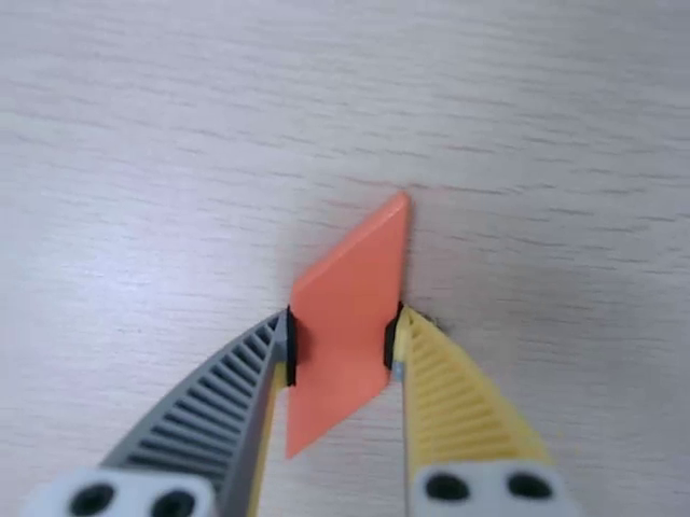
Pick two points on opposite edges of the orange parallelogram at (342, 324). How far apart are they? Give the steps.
Physical size ≈ 2.1 cm
Endpoints: (295, 319), (384, 329)
Size in the image = √((384 − 295)² + (329 − 319)²) = 90 px
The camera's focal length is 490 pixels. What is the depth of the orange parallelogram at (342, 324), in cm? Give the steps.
Distance = focal length × physical size ÷ size in the image = 490 × 2.1 ÷ 90 = 11.4 cm
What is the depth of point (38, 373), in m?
0.122
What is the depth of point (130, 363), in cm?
12.0
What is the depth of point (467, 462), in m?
0.078
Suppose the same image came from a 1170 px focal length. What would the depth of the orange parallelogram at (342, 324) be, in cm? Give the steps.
Distance = focal length × physical size ÷ size in the image = 1170 × 2.1 ÷ 90 = 27.3 cm
